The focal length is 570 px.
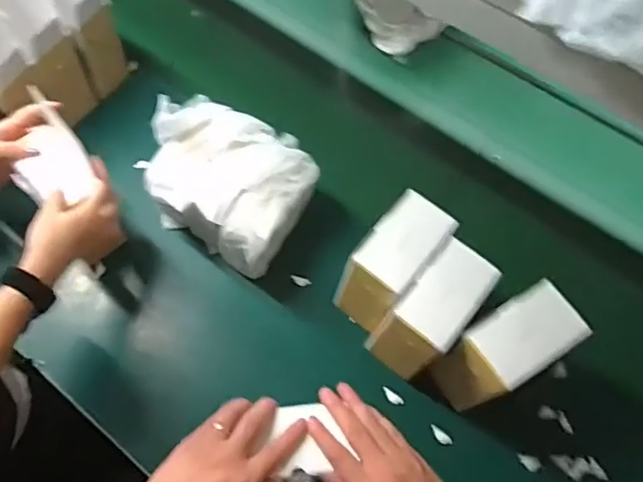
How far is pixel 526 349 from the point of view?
642mm

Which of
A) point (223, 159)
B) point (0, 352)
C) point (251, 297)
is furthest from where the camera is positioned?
point (251, 297)

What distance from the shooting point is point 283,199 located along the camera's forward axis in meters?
0.728

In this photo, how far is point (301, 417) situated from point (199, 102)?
1.446 feet

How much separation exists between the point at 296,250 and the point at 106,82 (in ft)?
1.324

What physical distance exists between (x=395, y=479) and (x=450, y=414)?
0.248 metres

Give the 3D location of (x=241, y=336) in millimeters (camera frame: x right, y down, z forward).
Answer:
(-111, 129, 778)

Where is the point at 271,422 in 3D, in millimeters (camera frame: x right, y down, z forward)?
(-51, 174, 566)

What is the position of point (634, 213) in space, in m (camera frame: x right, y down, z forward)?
(0.521, -0.050, 1.036)

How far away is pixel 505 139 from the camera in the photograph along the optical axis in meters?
1.084

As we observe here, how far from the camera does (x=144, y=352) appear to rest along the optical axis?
772 mm

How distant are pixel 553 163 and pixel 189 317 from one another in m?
0.696

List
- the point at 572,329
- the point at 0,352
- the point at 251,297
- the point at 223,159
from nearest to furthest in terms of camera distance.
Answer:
the point at 0,352, the point at 572,329, the point at 223,159, the point at 251,297

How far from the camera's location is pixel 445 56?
1.067 metres

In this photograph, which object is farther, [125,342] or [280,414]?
[125,342]

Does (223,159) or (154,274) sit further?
(154,274)

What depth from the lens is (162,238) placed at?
31.83 inches

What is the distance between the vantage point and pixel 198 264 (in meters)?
0.804

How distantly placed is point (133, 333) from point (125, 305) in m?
0.040

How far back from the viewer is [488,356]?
0.636 m

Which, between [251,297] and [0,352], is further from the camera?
[251,297]

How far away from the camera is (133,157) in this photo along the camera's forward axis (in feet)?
2.805

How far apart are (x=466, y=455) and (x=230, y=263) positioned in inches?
15.10
